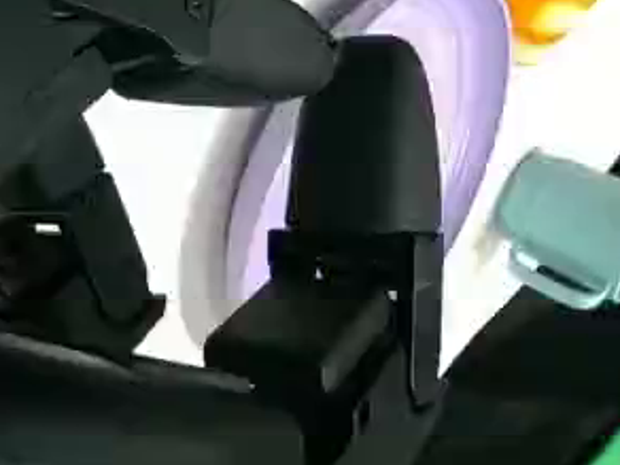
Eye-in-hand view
Measured in 3D, the distance from point (559, 294) to point (417, 7) is 26.2 centimeters.
Judging by eye, point (202, 302) is 32.7 centimeters from the camera.
Checking point (536, 332) against point (612, 1), the one with less depth is point (612, 1).
From where the picture was taken, point (417, 7) is about 35.3 centimeters away.
Looking at point (510, 362) and point (559, 294), the camera sits closer to point (559, 294).
Point (576, 313) is at a depth of 108.8 centimeters.
